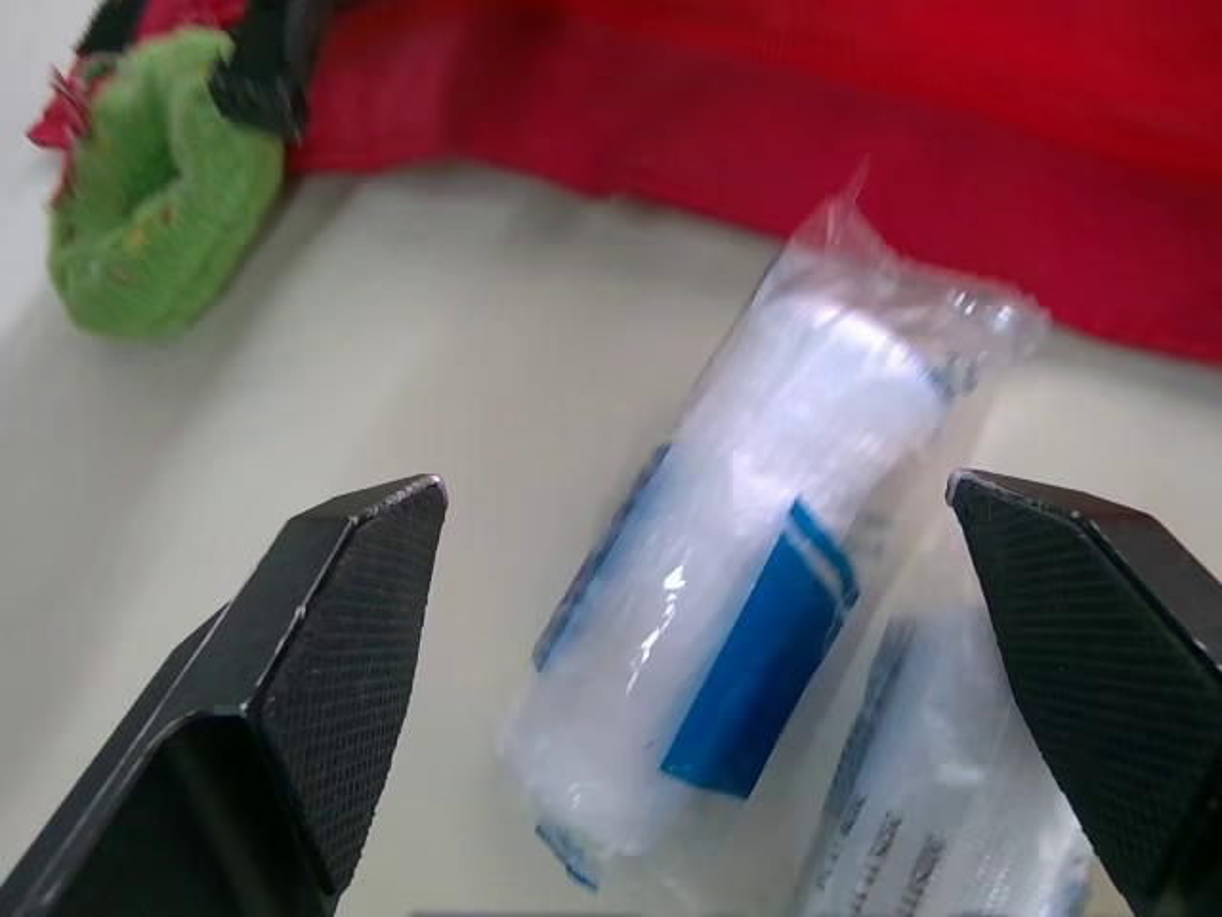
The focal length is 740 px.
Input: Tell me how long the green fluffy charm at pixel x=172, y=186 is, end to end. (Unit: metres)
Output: 0.080 m.
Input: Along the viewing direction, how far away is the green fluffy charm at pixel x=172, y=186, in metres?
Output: 0.186 m.
